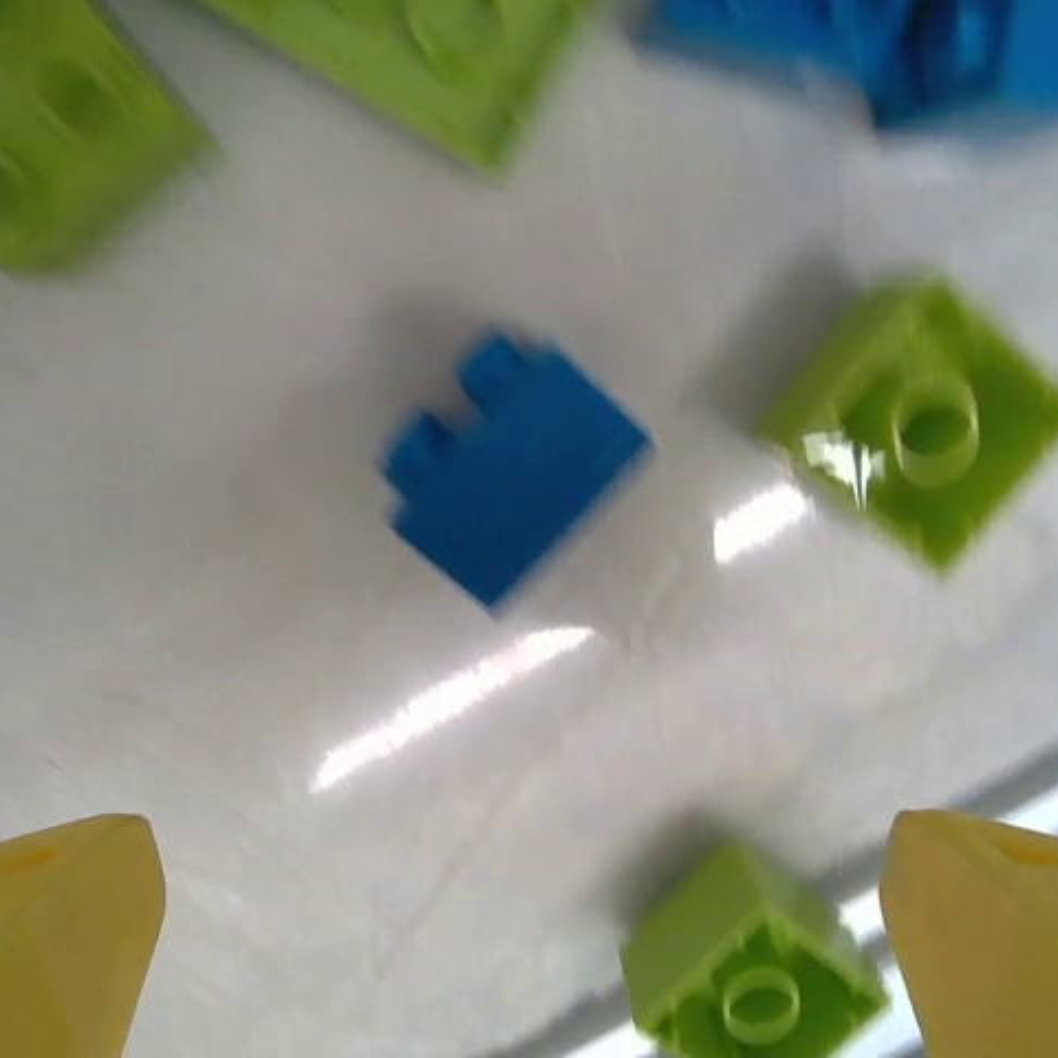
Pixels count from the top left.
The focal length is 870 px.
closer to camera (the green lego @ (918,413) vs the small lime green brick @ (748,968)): The green lego.
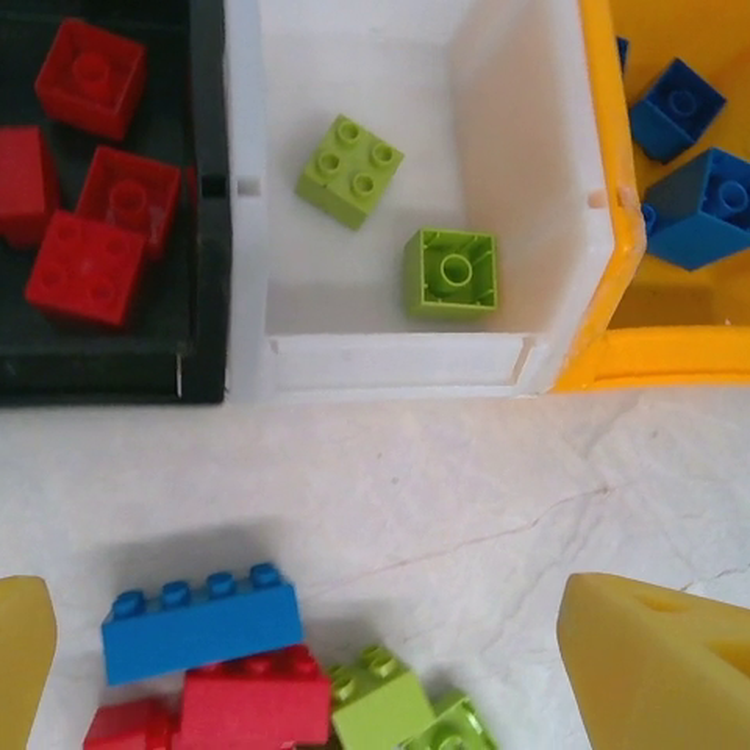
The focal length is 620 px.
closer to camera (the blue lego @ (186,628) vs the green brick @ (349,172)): The blue lego.
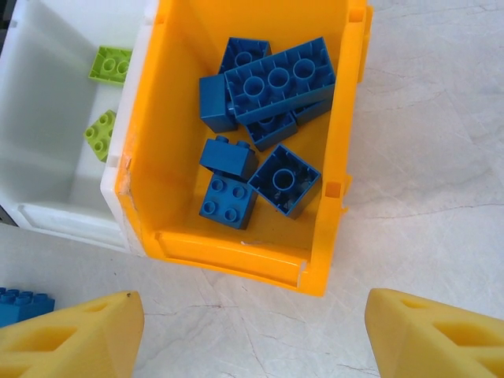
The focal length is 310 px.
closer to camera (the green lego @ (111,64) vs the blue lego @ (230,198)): The blue lego.
